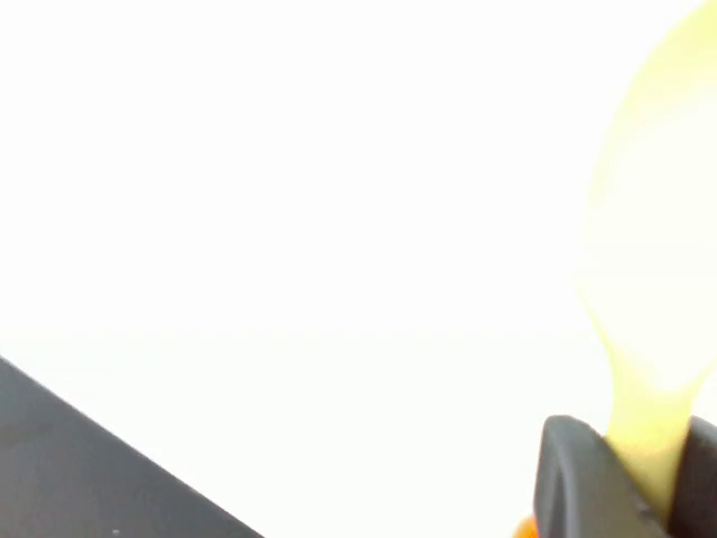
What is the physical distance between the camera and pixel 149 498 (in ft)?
1.358

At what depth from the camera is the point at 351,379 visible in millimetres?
351

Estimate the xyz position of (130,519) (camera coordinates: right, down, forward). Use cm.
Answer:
(-13.2, 13.8, 40.0)

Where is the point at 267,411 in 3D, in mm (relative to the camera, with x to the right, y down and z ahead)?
(-51, 73, 387)

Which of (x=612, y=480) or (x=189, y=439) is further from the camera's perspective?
(x=189, y=439)

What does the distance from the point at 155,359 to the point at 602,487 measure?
0.375 meters

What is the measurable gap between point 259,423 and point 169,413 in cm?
7.4

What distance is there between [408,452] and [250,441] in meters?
0.107

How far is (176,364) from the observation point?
0.419 m

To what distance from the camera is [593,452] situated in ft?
0.322

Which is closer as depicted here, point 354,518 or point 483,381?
point 483,381

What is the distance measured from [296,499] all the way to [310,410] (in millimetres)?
64

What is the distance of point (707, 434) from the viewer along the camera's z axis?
106mm

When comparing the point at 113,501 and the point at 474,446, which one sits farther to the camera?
the point at 113,501

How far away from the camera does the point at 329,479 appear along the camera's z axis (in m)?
0.377

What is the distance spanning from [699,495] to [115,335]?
1.308 feet

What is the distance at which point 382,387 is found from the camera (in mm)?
342

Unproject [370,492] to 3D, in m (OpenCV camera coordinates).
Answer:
(0.007, 0.112, 0.365)

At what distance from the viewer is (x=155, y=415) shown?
1.449 feet

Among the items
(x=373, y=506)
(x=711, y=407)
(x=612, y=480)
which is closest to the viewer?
(x=612, y=480)

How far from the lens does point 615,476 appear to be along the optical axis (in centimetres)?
9.2

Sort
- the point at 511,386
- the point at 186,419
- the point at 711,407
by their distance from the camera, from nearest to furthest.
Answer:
the point at 711,407
the point at 511,386
the point at 186,419
